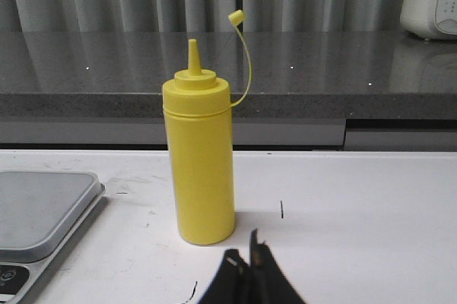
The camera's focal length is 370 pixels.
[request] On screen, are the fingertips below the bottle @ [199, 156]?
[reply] Yes.
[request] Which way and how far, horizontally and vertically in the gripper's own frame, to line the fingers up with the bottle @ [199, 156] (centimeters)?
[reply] Move 4 centimeters left and 3 centimeters down.
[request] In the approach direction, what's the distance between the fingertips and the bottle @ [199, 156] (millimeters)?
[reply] I'd say 226 millimeters.
